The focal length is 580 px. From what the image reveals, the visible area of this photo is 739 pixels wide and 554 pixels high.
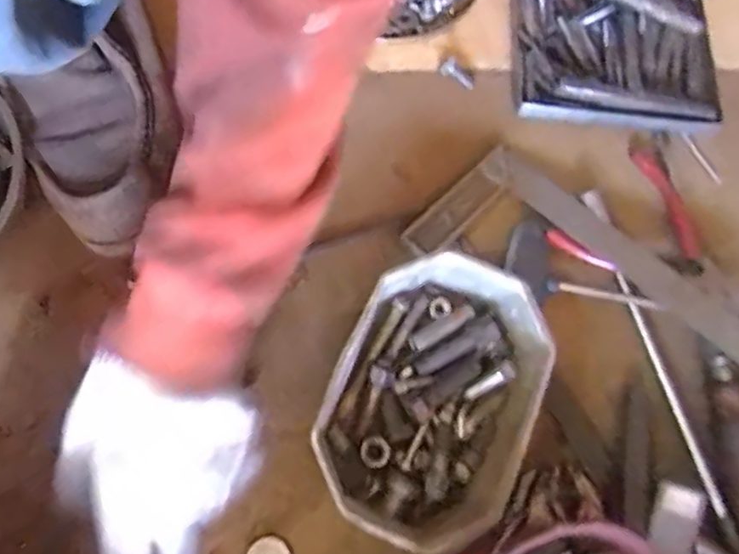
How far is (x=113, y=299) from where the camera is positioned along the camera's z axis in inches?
16.74

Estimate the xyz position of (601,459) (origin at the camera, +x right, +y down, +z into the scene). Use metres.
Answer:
(0.163, 0.129, 0.433)

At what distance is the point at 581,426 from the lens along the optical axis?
0.438 metres

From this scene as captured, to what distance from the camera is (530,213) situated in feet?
1.519

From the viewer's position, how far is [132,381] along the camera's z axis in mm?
303

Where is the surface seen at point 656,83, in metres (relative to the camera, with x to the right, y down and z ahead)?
(0.240, -0.163, 0.508)

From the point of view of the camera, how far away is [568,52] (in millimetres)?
504

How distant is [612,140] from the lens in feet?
1.642

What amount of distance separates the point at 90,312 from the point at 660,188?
0.453 m

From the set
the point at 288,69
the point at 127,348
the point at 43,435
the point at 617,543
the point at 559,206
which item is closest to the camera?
the point at 288,69

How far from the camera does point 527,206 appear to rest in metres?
0.466

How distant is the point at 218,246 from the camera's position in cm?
28.9

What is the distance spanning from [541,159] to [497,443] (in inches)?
8.99

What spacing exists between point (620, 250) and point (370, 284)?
0.189m

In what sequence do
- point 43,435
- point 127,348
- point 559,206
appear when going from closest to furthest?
point 127,348
point 43,435
point 559,206

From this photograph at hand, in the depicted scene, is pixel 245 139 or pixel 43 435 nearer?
pixel 245 139

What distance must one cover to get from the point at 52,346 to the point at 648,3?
562 mm

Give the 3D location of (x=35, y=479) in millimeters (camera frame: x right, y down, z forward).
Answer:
(-234, 142, 393)

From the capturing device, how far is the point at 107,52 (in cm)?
40.8

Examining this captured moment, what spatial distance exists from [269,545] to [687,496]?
0.276 m

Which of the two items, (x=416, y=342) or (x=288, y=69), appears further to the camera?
(x=416, y=342)

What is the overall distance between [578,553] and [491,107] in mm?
335

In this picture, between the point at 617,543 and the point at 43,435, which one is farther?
the point at 43,435
